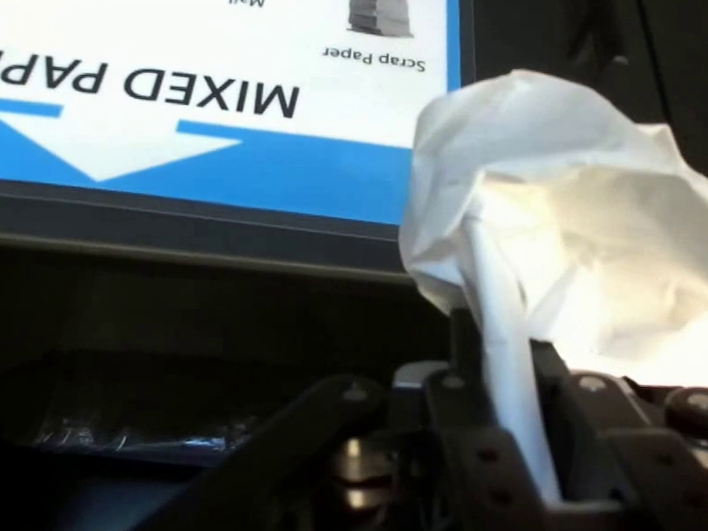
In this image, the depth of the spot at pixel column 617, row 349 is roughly 152mm.
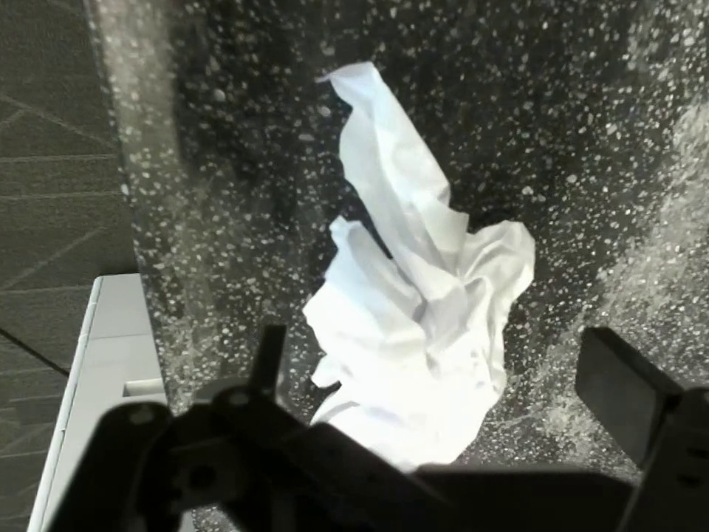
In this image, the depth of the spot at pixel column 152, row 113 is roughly 157mm.
